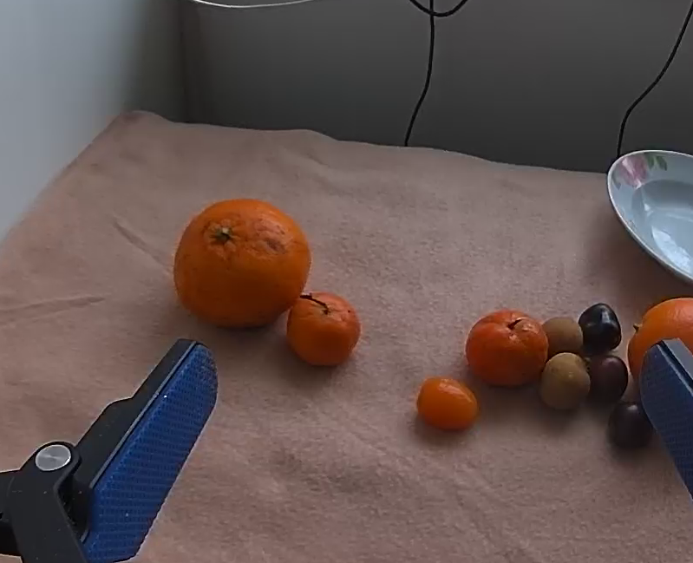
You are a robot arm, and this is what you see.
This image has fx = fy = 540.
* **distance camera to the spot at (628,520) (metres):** 0.203
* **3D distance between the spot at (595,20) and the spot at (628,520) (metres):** 0.460
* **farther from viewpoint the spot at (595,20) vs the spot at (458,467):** spot at (595,20)
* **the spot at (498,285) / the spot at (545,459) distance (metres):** 0.118
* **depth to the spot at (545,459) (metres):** 0.231
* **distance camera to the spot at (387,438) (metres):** 0.241
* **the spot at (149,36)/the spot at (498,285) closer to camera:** spot at (498,285)
